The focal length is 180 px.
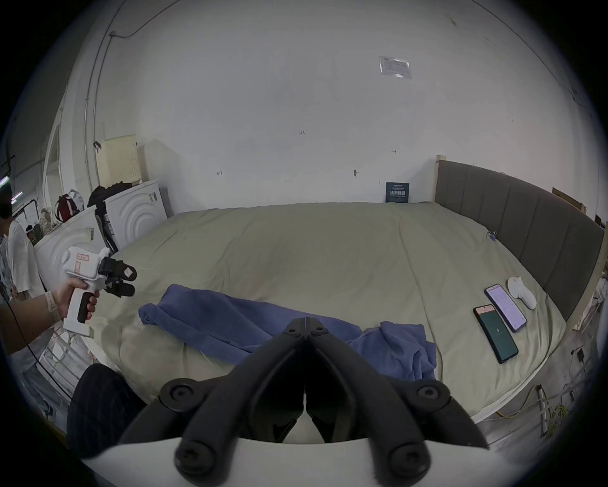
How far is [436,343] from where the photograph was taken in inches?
9.88

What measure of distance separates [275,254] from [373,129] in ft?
3.31

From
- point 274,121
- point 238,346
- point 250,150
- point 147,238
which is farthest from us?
point 250,150

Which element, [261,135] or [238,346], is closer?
[238,346]

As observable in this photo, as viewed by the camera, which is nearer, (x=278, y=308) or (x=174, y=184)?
(x=278, y=308)

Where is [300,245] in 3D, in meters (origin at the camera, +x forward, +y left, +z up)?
(0.620, 0.012, -0.007)

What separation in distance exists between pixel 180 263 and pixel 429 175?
153.0 centimetres

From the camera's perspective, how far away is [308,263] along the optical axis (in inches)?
20.63

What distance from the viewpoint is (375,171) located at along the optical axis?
107.8 cm

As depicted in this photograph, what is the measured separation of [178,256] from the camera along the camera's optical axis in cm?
61.2

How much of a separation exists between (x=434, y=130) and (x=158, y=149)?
224.4cm

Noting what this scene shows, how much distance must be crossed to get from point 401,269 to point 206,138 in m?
1.47

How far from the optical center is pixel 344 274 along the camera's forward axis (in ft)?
1.53

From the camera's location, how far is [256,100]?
93.2cm

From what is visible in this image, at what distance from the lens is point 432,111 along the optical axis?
2.626ft

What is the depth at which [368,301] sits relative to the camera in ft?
1.24

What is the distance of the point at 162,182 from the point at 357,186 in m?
1.70

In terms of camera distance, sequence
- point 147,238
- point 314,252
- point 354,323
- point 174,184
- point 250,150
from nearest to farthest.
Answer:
point 354,323
point 314,252
point 147,238
point 250,150
point 174,184

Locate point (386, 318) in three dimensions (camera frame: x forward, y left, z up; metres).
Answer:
(0.329, -0.172, -0.154)

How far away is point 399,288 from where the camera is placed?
39.8 cm

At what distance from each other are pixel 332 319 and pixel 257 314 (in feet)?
0.50

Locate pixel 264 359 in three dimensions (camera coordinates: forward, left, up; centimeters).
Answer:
(6.6, 1.7, -4.9)
